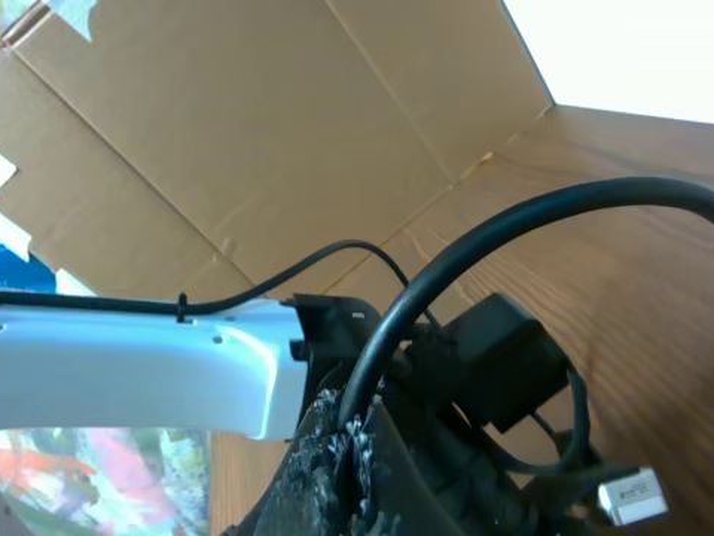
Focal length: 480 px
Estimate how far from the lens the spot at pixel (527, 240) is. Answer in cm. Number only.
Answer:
64.1
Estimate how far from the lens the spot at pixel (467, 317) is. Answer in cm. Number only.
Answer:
28.9
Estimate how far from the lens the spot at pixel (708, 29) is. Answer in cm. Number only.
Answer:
49.8
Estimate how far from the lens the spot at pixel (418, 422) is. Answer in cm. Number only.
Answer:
25.1
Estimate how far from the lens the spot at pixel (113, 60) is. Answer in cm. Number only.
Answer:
65.9
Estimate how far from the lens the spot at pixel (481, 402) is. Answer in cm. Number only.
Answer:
26.7
